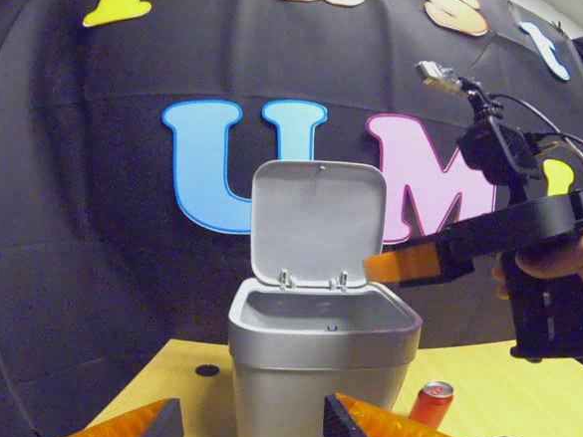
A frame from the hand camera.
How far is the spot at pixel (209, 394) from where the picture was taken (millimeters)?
528
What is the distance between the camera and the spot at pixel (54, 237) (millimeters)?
605
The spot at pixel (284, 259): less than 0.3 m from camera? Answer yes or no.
no
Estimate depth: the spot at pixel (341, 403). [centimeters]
12.2
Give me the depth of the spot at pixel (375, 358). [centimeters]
28.0
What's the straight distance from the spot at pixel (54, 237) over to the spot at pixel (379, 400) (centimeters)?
75.9
